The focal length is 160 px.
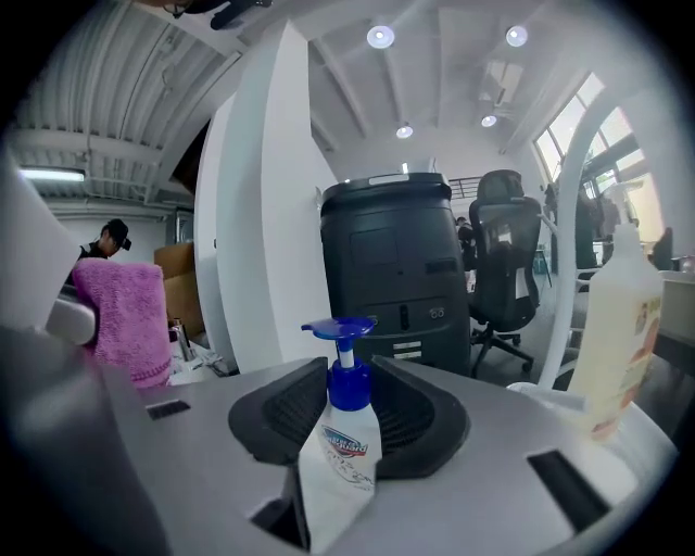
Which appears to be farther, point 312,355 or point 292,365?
point 312,355

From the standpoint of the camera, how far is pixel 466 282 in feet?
1.770

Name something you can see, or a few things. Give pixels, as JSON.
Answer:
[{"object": "cloth", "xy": [121, 319]}, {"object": "white soap dispenser", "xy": [340, 450]}, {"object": "large pale bottle", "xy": [619, 326]}]

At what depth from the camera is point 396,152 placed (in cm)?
457.8

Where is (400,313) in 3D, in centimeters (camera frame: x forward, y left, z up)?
(53.3, -17.5, -12.1)

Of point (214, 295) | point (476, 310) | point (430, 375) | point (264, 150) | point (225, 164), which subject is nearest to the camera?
point (430, 375)

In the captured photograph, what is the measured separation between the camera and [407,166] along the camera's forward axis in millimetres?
4886

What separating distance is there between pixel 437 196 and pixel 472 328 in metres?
1.216

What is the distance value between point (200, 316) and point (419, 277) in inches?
57.80

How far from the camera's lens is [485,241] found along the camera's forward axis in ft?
2.156

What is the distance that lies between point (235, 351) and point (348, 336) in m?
0.477

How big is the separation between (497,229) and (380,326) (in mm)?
744

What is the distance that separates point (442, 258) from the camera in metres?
0.512

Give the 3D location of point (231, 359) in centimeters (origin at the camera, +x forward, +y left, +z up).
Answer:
(97.2, 84.3, -60.0)

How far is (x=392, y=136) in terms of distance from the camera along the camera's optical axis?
4.132m

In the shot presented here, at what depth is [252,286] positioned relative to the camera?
0.330 m

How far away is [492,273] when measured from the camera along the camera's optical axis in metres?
0.682

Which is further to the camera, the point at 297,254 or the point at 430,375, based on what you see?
the point at 297,254
